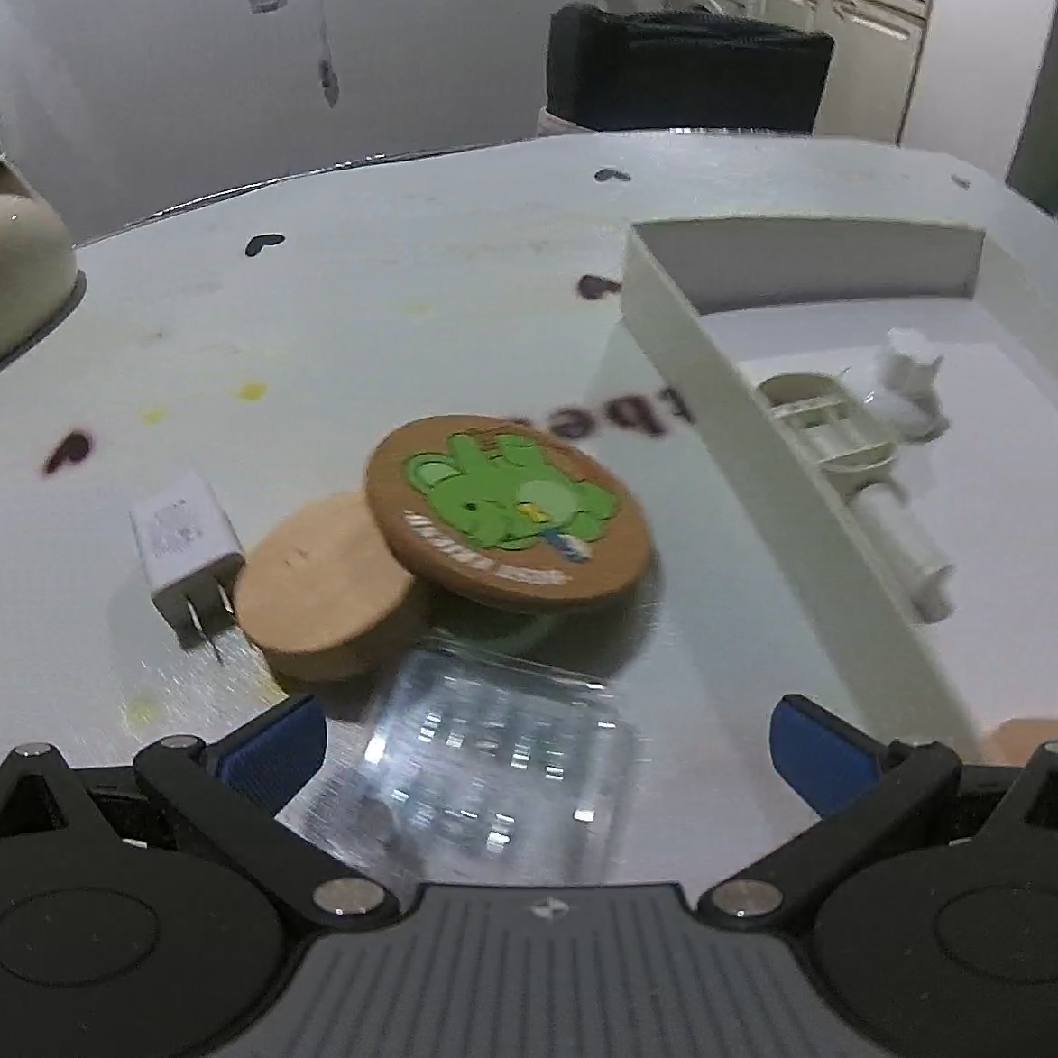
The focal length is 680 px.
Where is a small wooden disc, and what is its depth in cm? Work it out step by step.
Position in the image: (501, 514)
Opposite edges: (368, 463), (646, 568)
Size in the image = sqrt((646 - 368)^2 + (568 - 463)^2) = 297 px
Real size: about 9.4 cm
Depth = focal length * real size / size in the image = 680 * 9.4 / 297 = 21.5 cm
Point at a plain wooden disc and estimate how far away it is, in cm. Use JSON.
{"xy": [1012, 742], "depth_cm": 17.2}
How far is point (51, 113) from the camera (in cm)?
65.8
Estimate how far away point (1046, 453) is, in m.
0.280
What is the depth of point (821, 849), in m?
0.067
